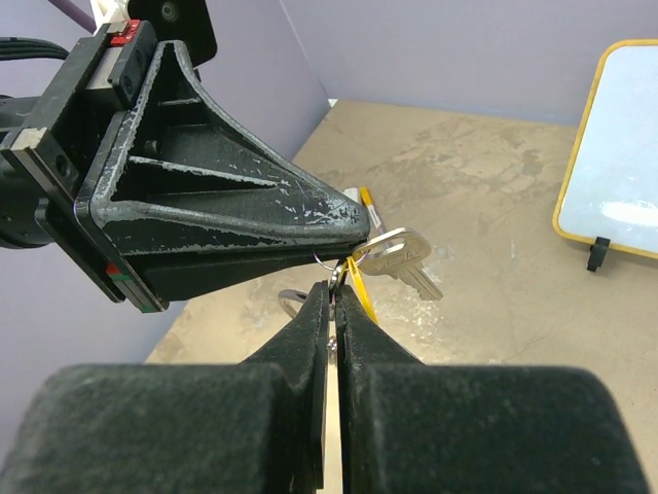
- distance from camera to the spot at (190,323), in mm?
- ~644 millimeters
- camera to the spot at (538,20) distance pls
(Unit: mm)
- ~473 millimeters
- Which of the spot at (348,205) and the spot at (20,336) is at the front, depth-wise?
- the spot at (348,205)
